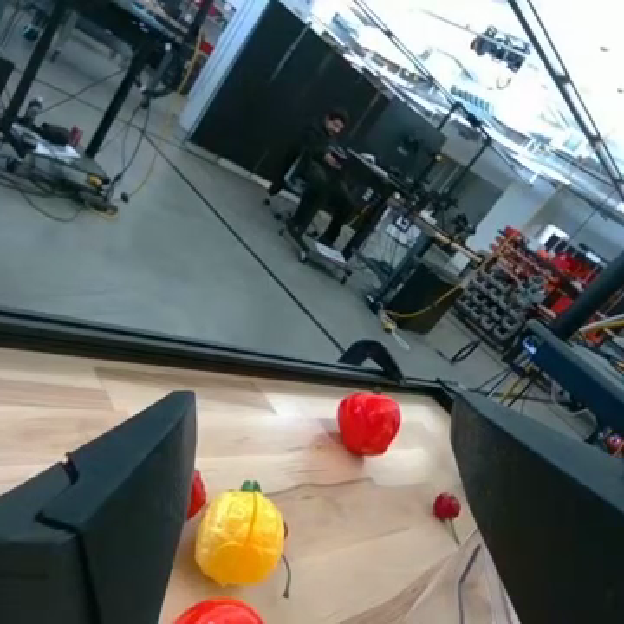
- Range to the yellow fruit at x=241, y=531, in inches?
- 11 in
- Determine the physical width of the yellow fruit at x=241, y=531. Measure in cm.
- 4 cm
